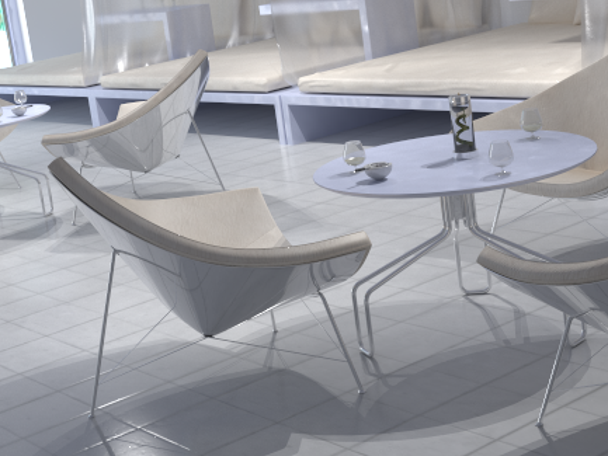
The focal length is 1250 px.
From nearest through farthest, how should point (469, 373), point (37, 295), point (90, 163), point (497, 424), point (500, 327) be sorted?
point (497, 424) → point (469, 373) → point (500, 327) → point (37, 295) → point (90, 163)

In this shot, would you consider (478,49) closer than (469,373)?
No

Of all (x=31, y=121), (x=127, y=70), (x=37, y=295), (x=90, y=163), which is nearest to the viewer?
(x=37, y=295)

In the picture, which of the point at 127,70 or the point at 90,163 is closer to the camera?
the point at 90,163

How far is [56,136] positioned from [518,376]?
3.03 meters

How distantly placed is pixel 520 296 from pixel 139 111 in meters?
2.28

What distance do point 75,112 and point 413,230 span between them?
18.6ft

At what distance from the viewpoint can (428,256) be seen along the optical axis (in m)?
4.73

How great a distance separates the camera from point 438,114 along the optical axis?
7711mm

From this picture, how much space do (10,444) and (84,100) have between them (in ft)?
25.6

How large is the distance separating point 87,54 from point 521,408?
20.8ft

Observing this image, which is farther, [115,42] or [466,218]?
[115,42]

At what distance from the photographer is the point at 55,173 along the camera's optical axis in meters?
3.36

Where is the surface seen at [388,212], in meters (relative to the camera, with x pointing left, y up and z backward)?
(-0.36, 0.07, -5.46)

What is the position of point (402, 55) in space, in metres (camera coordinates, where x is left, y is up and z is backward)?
(-0.59, 1.04, -7.53)

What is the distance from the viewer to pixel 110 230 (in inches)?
131

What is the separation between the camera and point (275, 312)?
429 cm

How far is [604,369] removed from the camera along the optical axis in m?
3.46

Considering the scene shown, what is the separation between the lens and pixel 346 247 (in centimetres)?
328

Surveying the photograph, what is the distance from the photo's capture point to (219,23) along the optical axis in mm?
9682

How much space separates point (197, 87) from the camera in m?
5.98

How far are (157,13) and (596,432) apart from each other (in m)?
6.80

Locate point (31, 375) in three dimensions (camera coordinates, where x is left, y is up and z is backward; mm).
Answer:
(874, -475, -3963)
